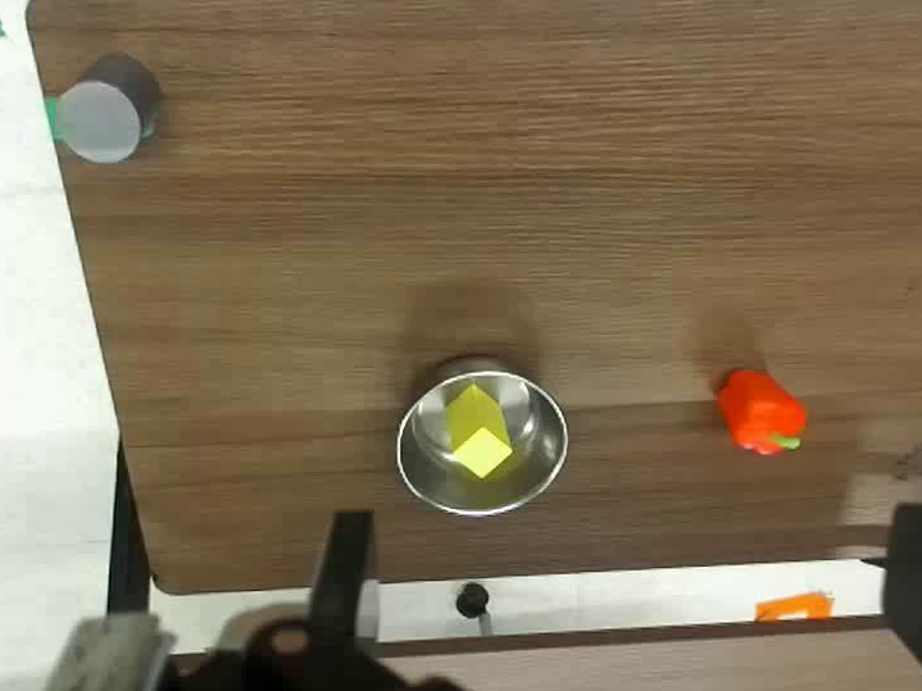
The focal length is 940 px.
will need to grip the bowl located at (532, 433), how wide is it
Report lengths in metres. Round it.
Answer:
0.13
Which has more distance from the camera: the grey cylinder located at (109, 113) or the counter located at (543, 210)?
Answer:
counter
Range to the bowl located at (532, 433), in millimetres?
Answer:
705
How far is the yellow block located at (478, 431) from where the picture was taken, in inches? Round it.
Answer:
26
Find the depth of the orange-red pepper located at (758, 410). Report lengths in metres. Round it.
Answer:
0.65
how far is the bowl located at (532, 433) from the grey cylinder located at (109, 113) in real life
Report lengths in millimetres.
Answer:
355
